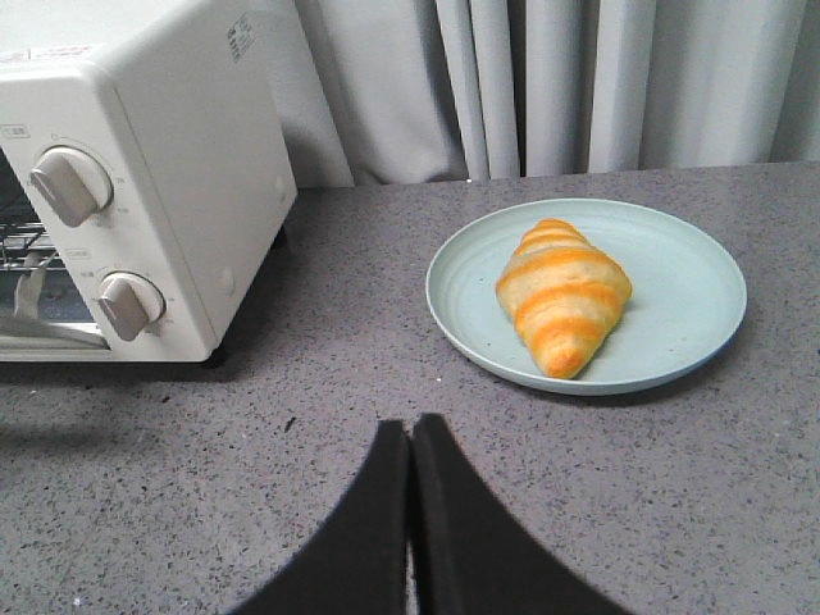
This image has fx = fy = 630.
Which direction, right or left, would a camera pan that heads away from the pale blue-green plate located at (684, 310)?
left
Where would you grab the pale blue-green plate located at (684, 310), its left or right side, to pull it out toward the nearest side edge of the image?
right
